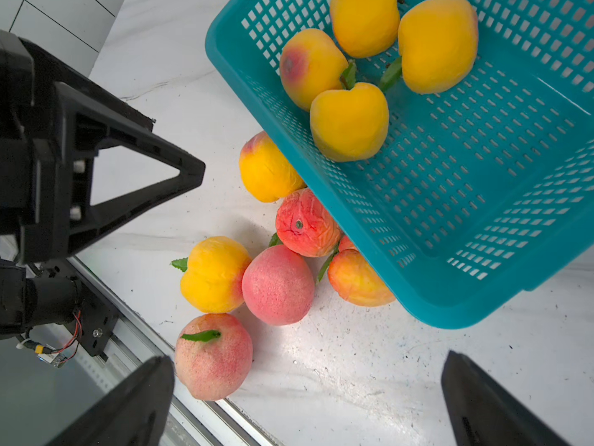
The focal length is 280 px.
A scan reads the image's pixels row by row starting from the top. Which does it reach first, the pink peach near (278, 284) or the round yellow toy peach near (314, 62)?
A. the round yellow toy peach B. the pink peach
A
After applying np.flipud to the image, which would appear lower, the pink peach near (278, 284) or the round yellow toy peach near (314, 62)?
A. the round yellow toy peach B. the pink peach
A
